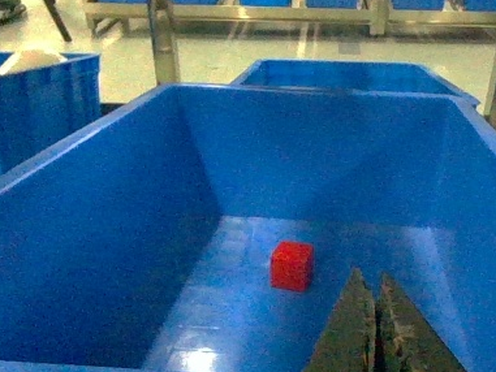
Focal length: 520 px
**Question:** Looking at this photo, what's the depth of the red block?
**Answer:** The depth is 51 cm.

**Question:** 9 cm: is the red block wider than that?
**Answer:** no

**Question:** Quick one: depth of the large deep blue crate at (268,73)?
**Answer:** I'd say 100 cm.

